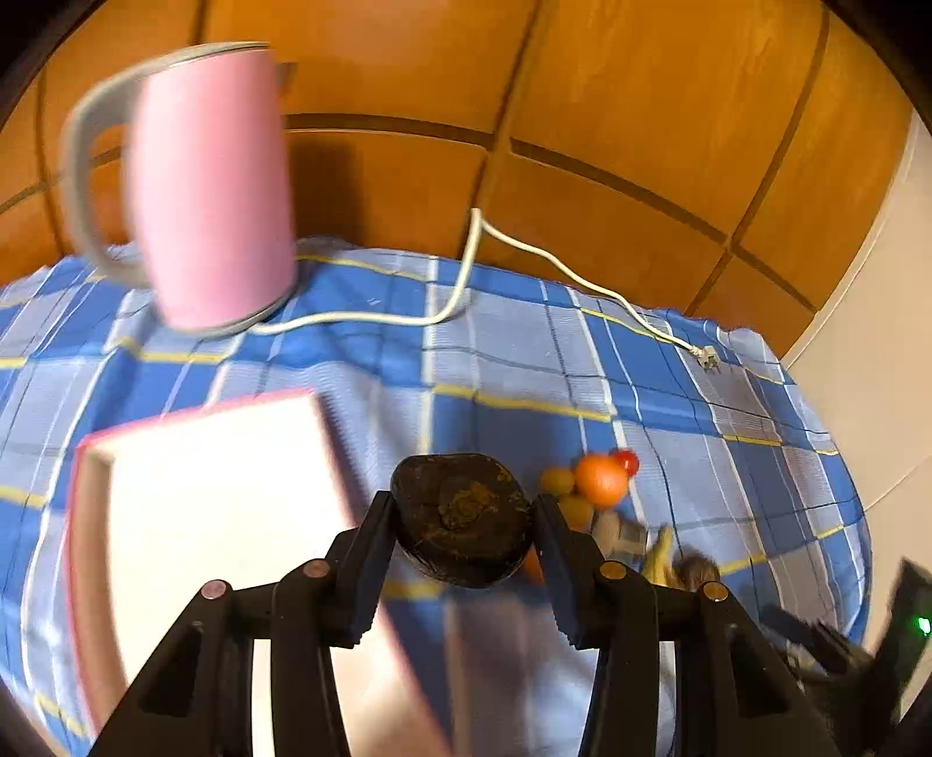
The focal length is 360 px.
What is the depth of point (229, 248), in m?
0.21
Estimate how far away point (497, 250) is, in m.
0.42
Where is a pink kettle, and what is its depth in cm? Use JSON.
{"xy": [205, 161], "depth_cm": 14.6}
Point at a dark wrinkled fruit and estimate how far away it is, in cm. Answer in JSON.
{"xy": [464, 510], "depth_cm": 10.8}
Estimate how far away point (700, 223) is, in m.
0.37
